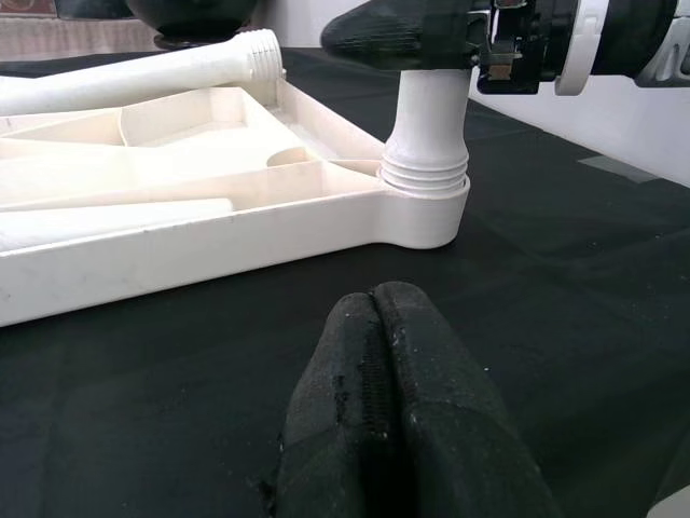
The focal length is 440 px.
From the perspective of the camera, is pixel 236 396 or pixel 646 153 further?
pixel 646 153

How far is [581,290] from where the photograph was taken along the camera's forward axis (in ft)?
0.856

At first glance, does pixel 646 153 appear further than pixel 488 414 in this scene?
Yes

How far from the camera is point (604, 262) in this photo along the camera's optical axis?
289 millimetres

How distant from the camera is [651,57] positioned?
0.198 meters

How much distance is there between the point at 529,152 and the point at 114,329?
0.429m

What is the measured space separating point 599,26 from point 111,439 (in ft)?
0.875

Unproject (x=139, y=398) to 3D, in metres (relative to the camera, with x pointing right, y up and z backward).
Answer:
(-0.089, -0.059, -0.188)

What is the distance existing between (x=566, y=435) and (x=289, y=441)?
0.544ft

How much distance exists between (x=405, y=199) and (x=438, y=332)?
19.3 centimetres

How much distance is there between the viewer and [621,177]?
1.399ft

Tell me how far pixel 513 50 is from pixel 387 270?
134mm

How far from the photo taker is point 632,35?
0.625 feet

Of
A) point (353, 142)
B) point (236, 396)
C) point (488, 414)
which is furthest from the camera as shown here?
point (353, 142)

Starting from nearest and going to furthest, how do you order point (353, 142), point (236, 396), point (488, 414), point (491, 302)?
1. point (488, 414)
2. point (236, 396)
3. point (491, 302)
4. point (353, 142)

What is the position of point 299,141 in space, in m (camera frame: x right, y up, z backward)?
(-0.033, 0.082, -0.299)

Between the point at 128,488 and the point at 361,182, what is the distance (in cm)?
19.1

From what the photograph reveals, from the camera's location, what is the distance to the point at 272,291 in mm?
246

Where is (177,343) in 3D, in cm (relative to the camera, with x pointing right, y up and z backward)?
(-8.3, -4.0, -21.3)

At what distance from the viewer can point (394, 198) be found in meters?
0.261

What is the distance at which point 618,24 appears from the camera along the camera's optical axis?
0.188m

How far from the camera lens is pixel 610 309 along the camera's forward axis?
0.249 meters

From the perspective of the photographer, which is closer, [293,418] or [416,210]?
[293,418]
